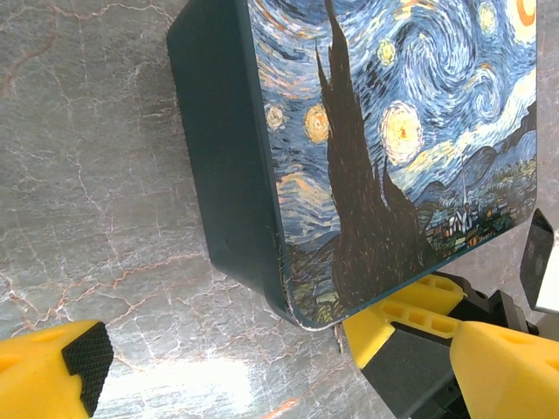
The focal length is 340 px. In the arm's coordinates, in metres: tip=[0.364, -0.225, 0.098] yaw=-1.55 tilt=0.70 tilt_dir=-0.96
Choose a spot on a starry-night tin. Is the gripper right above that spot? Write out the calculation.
Starry-night tin: pixel (360, 131)
Where the gripper would land: (179, 271)
Error right in the picture ≈ 0.040 m
Error up in the picture ≈ 0.059 m
Picture right, in the arm's axes = (cos(yaw), sin(yaw)) = (cos(-1.55), sin(-1.55)) = (0.021, -1.000)
Picture up, in the arm's axes = (-sin(yaw), cos(yaw)) = (1.000, 0.021)
Move = error right × picture right + error up × picture up = 0.040 × (0.021, -1.000) + 0.059 × (1.000, 0.021) = (0.060, -0.039) m
Goal = tip + move = (0.364, -0.225) + (0.060, -0.039) = (0.424, -0.264) m
Distance to move = √(0.060² + (-0.039)²) = 0.072 m
Lined up (within 0.02 m)? 0.072 ≥ 0.02, so no
